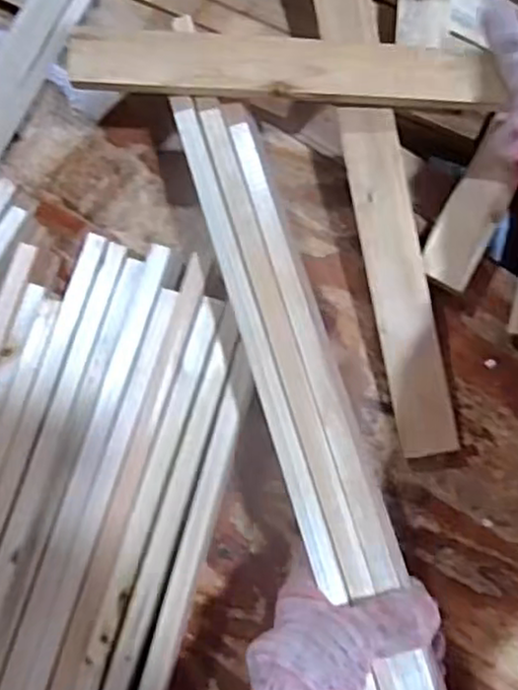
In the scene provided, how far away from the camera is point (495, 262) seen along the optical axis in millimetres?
517

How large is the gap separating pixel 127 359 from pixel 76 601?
6.33 inches

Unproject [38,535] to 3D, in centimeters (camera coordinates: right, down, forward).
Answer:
(-14.4, 12.5, 47.4)

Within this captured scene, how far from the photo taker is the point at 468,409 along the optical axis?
50.2 cm

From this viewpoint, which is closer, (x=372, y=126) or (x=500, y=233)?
(x=372, y=126)

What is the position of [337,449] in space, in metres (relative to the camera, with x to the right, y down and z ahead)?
(0.048, 0.062, 0.412)

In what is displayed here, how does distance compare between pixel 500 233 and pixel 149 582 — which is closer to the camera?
pixel 149 582

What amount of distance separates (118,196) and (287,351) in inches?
8.27

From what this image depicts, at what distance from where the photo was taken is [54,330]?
0.49 m

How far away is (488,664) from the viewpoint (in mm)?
477

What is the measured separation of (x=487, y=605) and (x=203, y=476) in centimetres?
21.9

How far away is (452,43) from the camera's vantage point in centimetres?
49.8

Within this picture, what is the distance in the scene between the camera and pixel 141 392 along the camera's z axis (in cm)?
48.3

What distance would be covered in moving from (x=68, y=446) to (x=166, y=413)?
0.229ft

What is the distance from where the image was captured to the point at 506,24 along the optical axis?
0.43m

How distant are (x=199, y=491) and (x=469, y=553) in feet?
0.64

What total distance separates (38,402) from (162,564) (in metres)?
0.14

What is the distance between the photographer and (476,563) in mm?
487

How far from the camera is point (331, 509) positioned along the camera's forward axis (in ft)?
1.33

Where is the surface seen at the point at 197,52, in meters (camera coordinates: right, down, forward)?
(-0.041, -0.203, 0.465)
